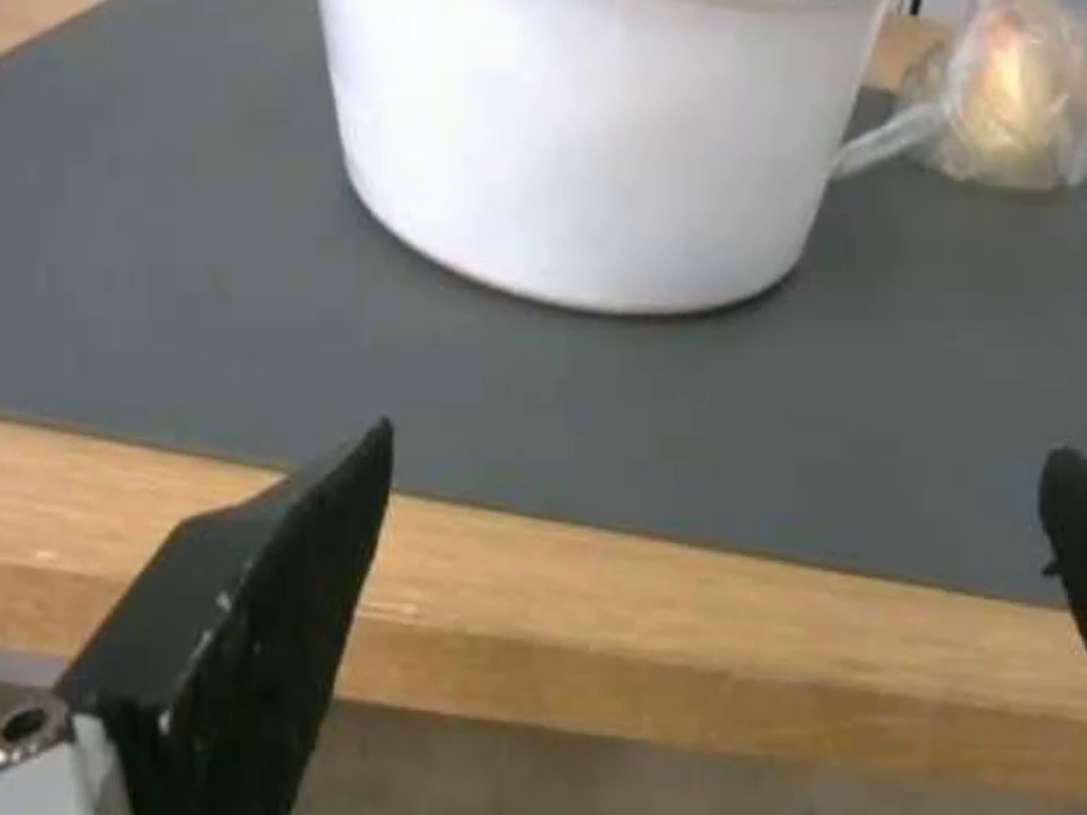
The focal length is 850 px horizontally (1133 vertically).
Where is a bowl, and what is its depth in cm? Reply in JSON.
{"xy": [598, 72], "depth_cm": 24.3}
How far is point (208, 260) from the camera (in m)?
0.28
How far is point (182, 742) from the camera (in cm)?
7.6
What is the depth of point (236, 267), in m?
0.28
